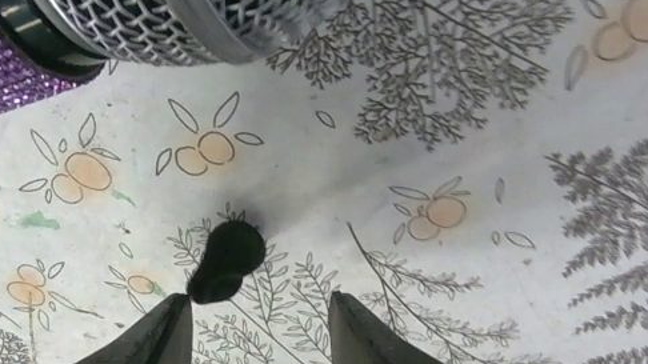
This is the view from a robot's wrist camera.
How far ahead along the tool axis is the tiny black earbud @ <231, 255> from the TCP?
14 mm
